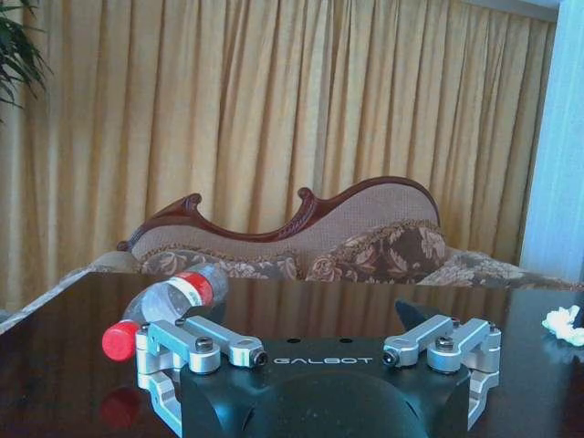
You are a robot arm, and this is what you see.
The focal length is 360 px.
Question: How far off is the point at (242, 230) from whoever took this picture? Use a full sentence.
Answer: The point at (242, 230) is at a depth of 2.35 meters.

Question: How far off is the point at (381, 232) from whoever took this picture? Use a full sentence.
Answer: The point at (381, 232) is at a depth of 1.72 meters.

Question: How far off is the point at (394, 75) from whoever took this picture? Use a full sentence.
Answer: The point at (394, 75) is at a depth of 2.49 meters.

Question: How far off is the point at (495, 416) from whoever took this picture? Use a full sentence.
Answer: The point at (495, 416) is at a depth of 0.32 meters.

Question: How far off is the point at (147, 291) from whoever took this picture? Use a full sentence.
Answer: The point at (147, 291) is at a depth of 0.39 meters.

